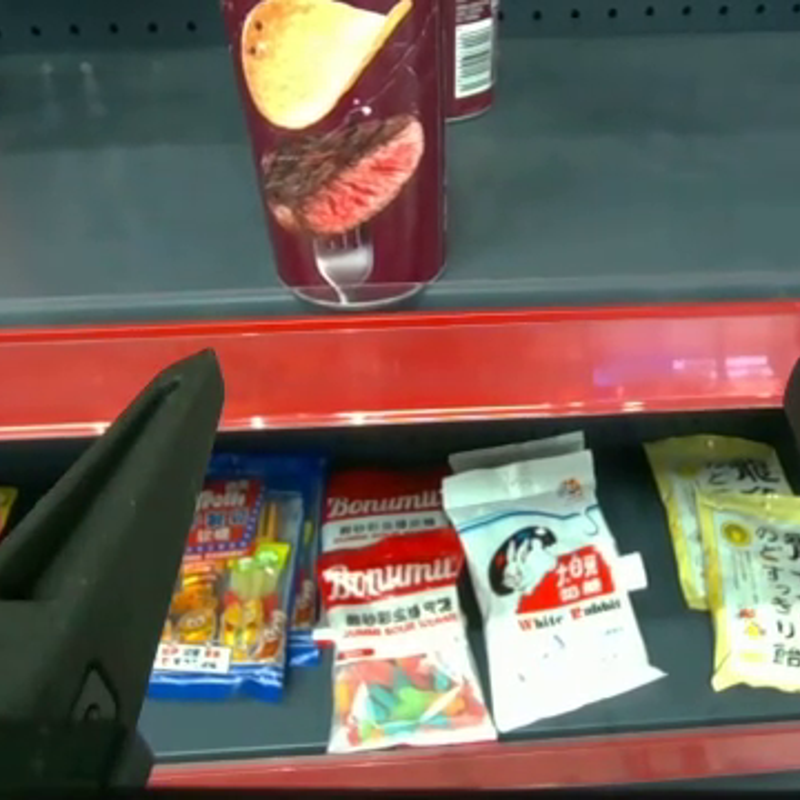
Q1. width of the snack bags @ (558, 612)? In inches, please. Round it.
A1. about 5 in

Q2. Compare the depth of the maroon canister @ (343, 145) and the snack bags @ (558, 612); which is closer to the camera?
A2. the maroon canister

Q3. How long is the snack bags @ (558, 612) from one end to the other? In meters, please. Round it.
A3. about 0.24 m

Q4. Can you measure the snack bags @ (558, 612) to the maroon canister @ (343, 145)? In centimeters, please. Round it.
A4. about 47 cm

